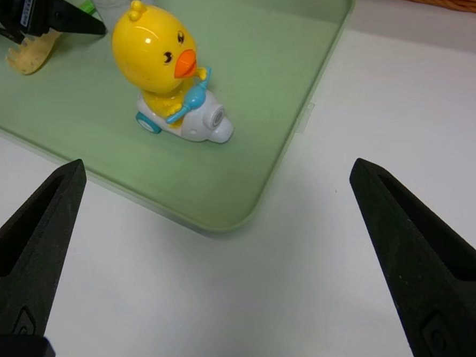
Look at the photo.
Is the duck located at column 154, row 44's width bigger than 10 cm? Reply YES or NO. NO
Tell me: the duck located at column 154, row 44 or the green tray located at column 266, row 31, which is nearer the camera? duck
